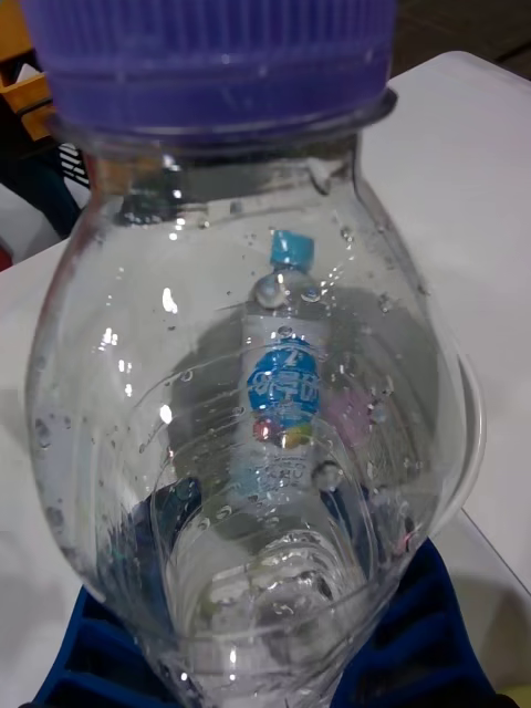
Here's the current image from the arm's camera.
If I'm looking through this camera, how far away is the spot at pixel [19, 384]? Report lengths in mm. 615 millimeters
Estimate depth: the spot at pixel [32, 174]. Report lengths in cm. 165.1 centimeters
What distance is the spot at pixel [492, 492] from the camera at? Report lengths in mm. 445 millimeters
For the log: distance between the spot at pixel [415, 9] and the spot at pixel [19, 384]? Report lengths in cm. 317.5 centimeters
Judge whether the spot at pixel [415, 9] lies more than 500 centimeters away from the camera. no
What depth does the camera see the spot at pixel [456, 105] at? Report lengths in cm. 78.1 centimeters
